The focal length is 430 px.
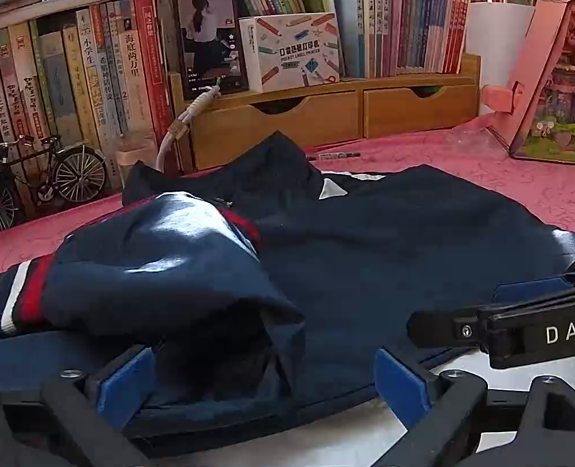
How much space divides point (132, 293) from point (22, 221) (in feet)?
1.155

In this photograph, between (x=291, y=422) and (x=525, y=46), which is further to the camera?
(x=525, y=46)

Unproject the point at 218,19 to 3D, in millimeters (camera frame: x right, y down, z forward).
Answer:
(-83, -267, 482)

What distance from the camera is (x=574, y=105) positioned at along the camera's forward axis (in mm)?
497

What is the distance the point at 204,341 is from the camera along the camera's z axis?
0.599 ft

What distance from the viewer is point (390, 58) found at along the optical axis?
589 mm

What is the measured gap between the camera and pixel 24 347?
0.602 ft

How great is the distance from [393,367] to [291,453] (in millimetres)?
86

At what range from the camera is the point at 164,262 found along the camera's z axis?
0.623ft

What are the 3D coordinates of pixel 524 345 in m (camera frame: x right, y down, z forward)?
(0.086, 0.039, 0.133)

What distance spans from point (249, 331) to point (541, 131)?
0.544 m

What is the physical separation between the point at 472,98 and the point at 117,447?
2.367 feet

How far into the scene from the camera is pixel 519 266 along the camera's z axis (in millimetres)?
286

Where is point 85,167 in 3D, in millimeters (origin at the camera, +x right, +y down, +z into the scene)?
(-234, -79, 457)

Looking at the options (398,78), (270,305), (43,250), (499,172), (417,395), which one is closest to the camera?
(417,395)

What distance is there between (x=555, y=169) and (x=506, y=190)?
0.453 feet

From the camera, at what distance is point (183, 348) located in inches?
7.25

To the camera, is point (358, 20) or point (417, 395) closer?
point (417, 395)

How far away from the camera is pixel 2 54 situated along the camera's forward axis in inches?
14.53

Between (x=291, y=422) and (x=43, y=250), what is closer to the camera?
(x=291, y=422)

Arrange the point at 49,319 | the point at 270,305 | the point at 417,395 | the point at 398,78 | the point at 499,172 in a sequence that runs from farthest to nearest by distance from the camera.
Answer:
the point at 398,78, the point at 499,172, the point at 49,319, the point at 270,305, the point at 417,395

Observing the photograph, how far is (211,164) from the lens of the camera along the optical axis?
505 millimetres

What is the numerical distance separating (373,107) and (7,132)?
1.548 ft
